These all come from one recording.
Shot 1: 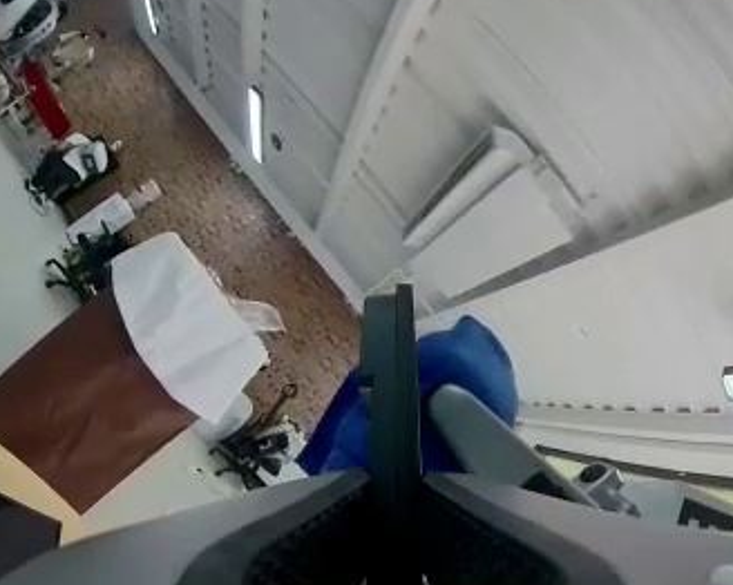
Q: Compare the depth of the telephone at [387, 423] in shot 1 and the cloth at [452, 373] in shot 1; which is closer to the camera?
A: telephone
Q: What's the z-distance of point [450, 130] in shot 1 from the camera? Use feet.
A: 7
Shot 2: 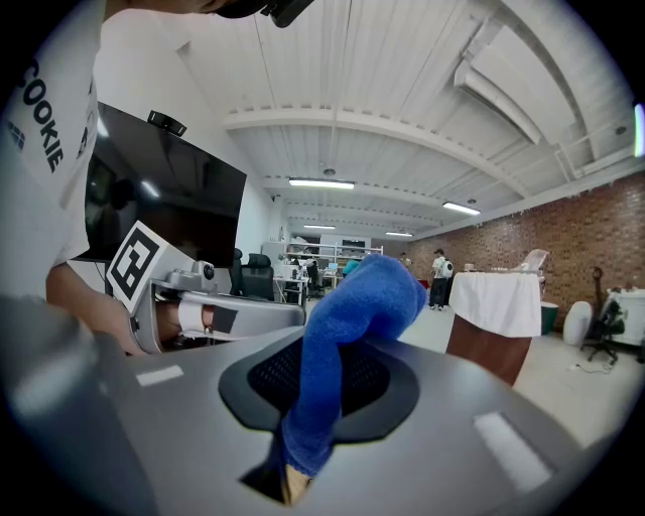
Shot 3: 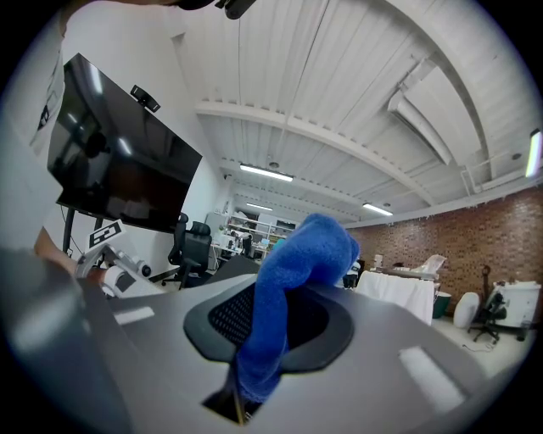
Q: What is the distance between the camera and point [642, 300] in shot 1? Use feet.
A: 6
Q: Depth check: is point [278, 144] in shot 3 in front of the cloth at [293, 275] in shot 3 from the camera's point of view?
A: Nope.
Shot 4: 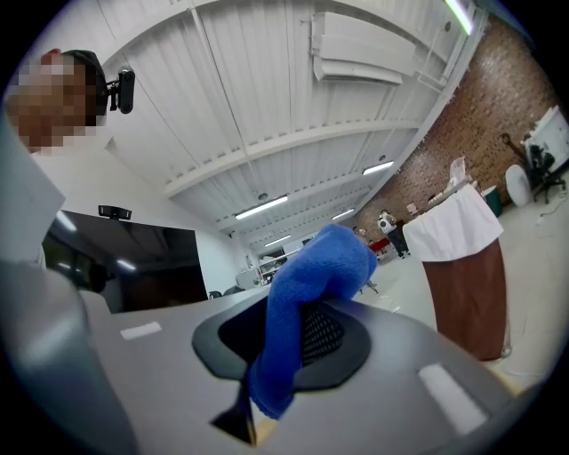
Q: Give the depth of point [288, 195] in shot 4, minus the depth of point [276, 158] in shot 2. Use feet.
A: 3
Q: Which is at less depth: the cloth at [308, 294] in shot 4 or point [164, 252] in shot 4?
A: cloth at [308, 294] in shot 4
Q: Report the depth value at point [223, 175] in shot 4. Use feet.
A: 7
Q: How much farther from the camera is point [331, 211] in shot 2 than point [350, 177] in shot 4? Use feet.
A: 3
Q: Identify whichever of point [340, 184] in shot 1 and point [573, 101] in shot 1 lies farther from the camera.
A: point [340, 184] in shot 1
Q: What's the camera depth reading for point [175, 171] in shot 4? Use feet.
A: 5
